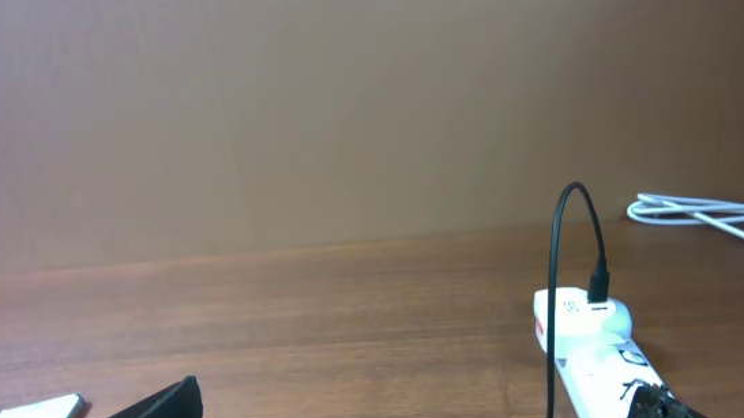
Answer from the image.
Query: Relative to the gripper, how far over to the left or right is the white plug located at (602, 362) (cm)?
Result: 14.0 cm right
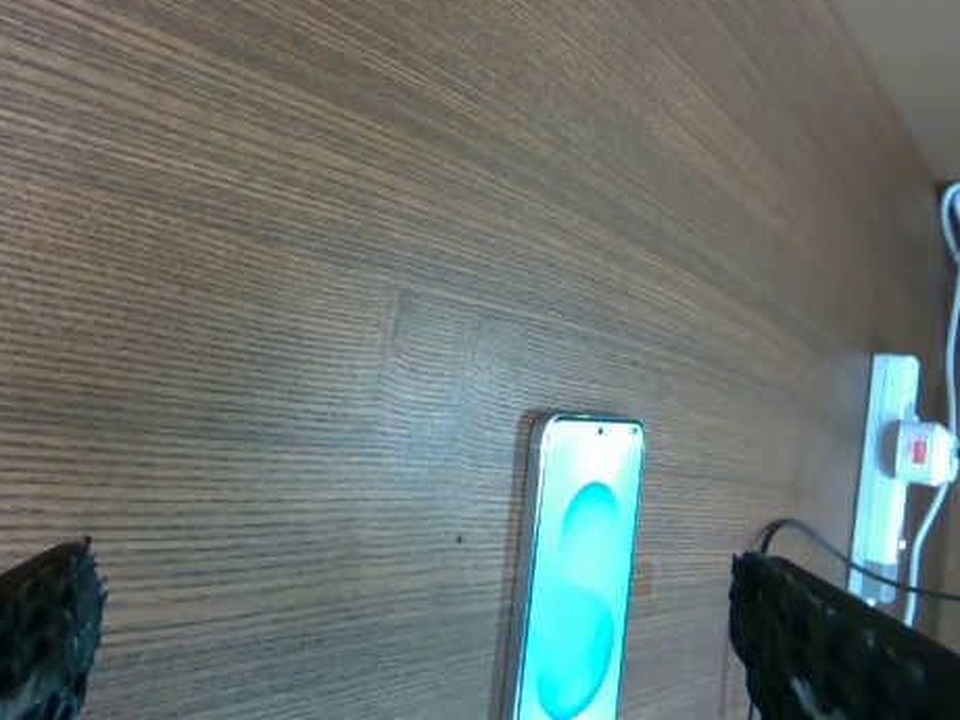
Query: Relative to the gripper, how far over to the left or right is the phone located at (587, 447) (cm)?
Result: 6.2 cm right
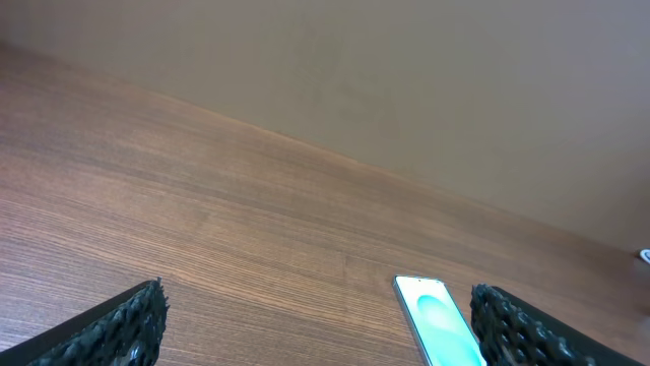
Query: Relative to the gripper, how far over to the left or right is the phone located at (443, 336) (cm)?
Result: 11.7 cm right
